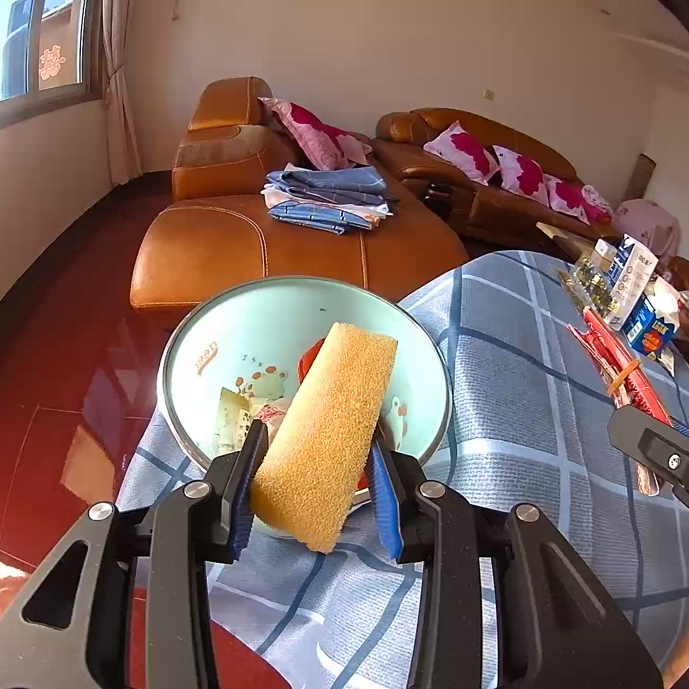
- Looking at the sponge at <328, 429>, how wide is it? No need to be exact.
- approx. 0.03 m
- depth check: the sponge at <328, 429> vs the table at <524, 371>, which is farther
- the table
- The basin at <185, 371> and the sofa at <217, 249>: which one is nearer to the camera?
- the basin
